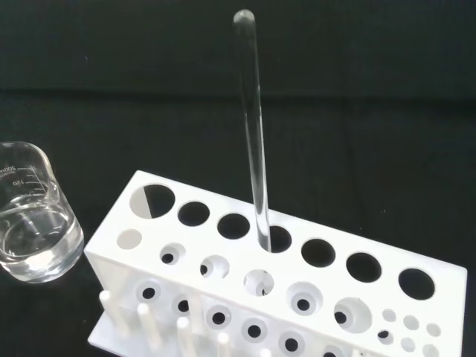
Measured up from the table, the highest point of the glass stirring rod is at 24.7cm.
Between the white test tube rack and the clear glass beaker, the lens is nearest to the white test tube rack.
